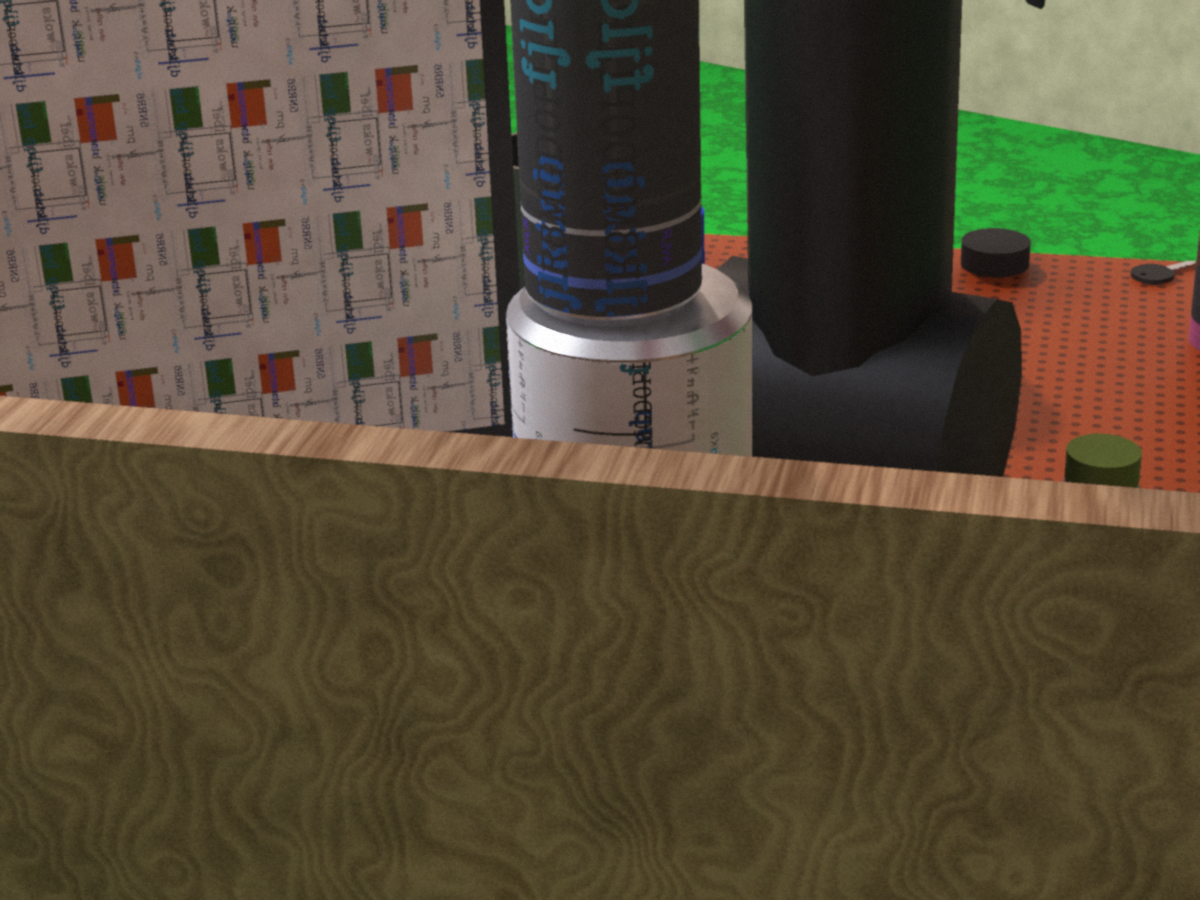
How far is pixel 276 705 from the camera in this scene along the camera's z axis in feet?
1.947

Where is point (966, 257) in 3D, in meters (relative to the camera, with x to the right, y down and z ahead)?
(0.223, -0.117, 1.299)

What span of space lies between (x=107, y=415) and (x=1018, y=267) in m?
0.818

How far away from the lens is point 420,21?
751mm

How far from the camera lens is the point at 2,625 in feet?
1.980

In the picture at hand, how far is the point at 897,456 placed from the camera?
82.3 centimetres

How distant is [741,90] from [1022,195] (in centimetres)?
74.7

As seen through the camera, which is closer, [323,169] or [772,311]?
[323,169]

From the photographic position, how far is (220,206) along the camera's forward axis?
2.509 feet

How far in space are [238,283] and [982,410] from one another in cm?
29.8

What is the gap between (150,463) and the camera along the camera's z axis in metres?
0.566

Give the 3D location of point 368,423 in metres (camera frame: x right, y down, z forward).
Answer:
(-0.088, -0.010, 0.816)

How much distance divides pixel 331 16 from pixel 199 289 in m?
0.111

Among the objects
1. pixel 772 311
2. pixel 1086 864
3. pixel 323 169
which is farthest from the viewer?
pixel 772 311

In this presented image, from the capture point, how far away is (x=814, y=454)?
839 mm

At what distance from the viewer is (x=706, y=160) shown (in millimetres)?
3786
